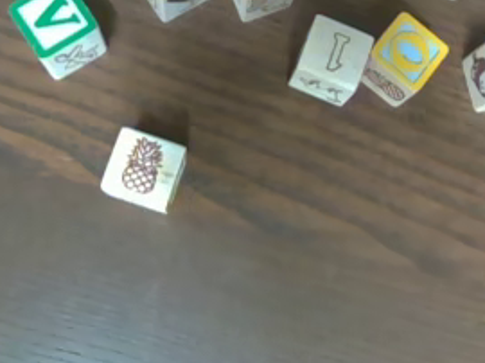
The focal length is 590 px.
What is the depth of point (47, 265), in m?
0.277
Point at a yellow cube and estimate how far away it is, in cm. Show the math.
Pixel: (406, 56)
Edge pixels: (375, 93), (428, 29)
Size in the image = sqrt((428 - 375)^2 + (93 - 29)^2) = 83 px
Real size ≈ 3.9 cm
Depth = focal length * real size / size in the image = 590 * 3.9 / 83 = 27.7 cm
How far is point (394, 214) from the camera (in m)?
0.299
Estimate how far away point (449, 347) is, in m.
0.294
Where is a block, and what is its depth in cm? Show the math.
Pixel: (51, 13)
Edge pixels: (32, 46), (87, 9)
Size in the image = sqrt((87 - 32)^2 + (46 - 9)^2) = 66 px
Real size ≈ 3.0 cm
Depth = focal length * real size / size in the image = 590 * 3.0 / 66 = 26.8 cm
